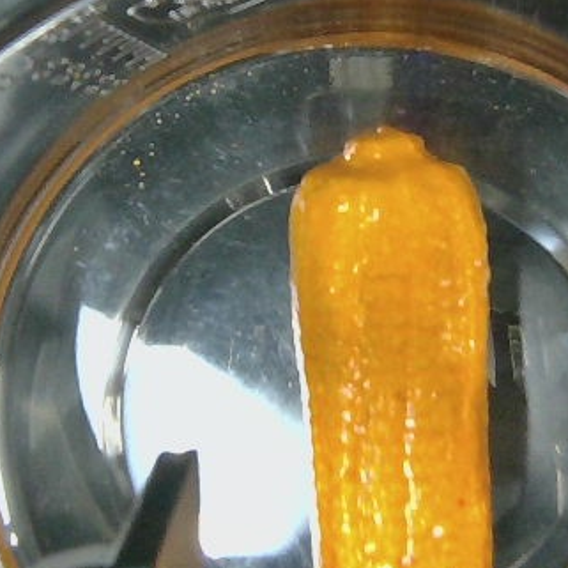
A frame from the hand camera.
[INFO] fingertips to the corn at (391, 363) along approach axis (centimetres): 2.6
[INFO] Image up/down needed from the gripper axis for the corn at (391, 363): up
